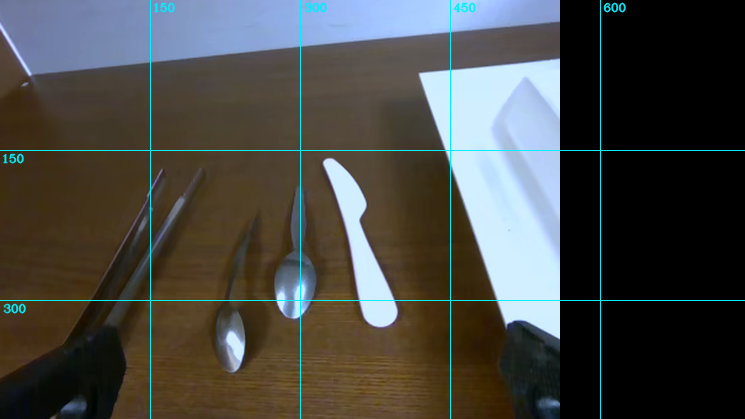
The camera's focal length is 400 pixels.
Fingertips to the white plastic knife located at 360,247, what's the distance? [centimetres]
20.4 cm.
